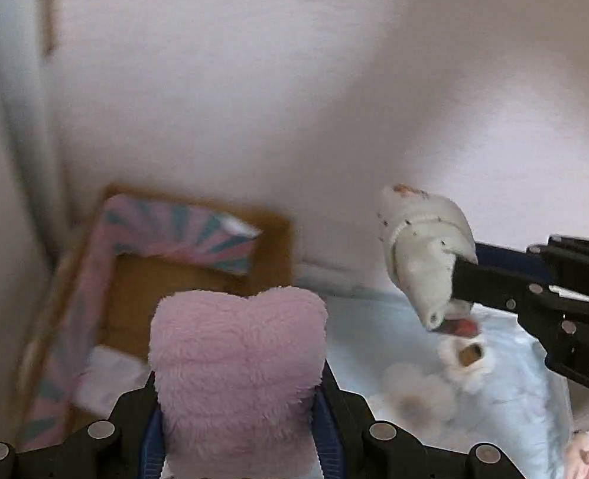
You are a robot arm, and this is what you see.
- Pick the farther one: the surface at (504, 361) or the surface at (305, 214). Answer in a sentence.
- The surface at (504, 361) is the more distant one.
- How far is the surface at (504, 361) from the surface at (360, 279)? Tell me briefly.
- 0.266 m
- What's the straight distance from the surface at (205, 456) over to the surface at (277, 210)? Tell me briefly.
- Close to 0.258 m.
